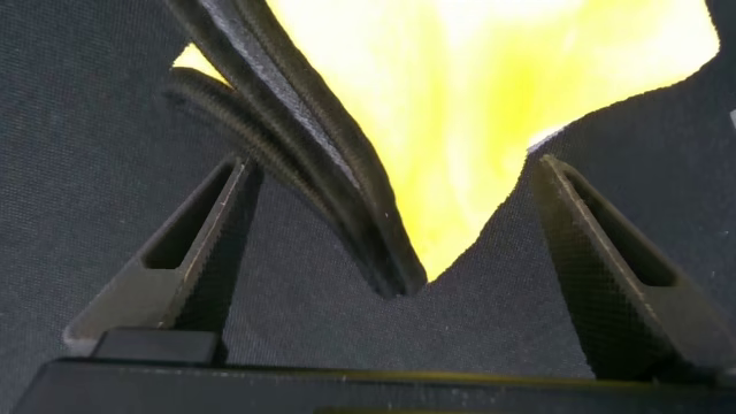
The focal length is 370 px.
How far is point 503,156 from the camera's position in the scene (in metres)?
0.129

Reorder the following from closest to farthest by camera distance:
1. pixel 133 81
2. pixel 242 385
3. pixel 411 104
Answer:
pixel 242 385 → pixel 411 104 → pixel 133 81

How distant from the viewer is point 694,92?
193 millimetres

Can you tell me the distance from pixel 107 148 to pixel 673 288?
0.762 feet

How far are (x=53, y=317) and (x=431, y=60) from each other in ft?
0.769

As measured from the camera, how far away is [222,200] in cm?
9.7

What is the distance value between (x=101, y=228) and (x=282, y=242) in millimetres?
96

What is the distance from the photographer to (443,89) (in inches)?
4.74

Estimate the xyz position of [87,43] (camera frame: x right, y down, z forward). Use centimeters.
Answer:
(-13.7, -8.1, 18.4)

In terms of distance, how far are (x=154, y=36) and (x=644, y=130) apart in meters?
0.258

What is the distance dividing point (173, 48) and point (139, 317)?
0.534 ft

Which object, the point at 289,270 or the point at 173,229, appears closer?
the point at 173,229

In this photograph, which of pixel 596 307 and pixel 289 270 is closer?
pixel 596 307

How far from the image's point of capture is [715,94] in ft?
0.635

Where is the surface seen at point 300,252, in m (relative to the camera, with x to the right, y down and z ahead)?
(-0.033, 0.025, 0.201)

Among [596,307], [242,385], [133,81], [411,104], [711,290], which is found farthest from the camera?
[711,290]

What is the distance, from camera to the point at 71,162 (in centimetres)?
19.1

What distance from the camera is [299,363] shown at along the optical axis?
0.686ft

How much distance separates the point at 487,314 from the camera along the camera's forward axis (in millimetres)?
210

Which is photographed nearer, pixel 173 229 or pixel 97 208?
pixel 173 229

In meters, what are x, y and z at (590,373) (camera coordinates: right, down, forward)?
(0.134, 0.098, 0.215)

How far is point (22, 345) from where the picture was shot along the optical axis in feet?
0.664

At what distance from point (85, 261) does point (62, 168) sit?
5.0cm
